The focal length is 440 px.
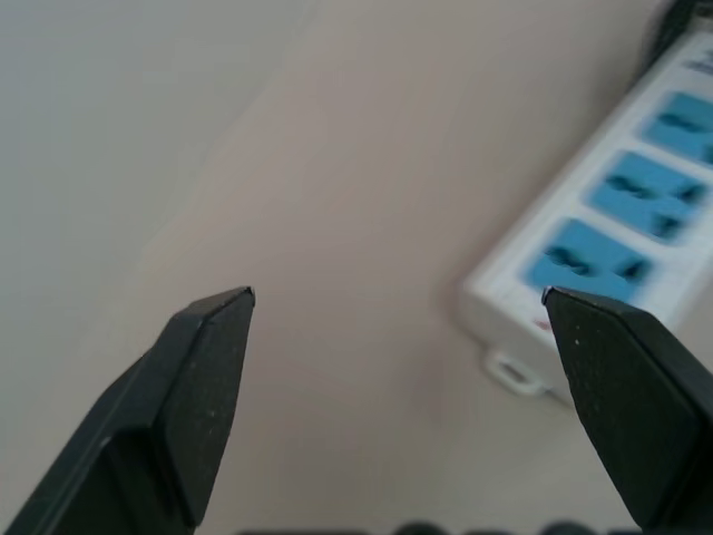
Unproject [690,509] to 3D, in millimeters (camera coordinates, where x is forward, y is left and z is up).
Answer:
(62, -48, -35)

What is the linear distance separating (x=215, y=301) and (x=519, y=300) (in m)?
0.112

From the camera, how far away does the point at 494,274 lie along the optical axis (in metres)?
0.164

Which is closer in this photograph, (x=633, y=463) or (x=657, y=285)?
(x=633, y=463)

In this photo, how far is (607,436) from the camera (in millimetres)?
78

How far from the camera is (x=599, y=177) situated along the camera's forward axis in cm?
17.6

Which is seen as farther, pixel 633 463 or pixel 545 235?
pixel 545 235

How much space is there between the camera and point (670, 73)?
0.636ft

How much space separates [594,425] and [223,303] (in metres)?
0.074

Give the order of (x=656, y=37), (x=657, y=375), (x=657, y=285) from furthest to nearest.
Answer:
(x=656, y=37)
(x=657, y=285)
(x=657, y=375)

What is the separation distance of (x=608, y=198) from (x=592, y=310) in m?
0.109

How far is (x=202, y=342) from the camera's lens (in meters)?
0.070

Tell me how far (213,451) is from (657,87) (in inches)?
8.90

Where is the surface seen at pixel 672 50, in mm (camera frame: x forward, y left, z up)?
(201, -146, 101)

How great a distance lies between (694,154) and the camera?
170 millimetres

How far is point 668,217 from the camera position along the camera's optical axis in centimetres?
16.2

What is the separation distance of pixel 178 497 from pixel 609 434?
0.240 ft

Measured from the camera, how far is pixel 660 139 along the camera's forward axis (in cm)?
17.7

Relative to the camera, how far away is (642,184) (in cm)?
17.1

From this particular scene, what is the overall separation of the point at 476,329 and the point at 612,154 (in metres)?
0.092

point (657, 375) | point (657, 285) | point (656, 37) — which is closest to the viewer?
point (657, 375)

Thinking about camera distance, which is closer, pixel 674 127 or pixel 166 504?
pixel 166 504

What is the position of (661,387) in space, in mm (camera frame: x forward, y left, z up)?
(64, -45, -18)
